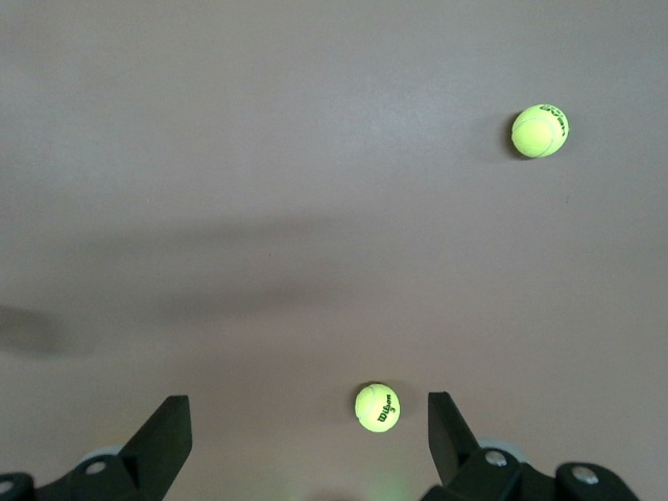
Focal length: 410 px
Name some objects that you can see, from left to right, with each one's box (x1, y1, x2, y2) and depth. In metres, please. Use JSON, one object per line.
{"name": "yellow tennis ball", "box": [355, 383, 400, 432], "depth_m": 0.591}
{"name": "yellow tennis ball", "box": [511, 104, 569, 158], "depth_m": 0.503}

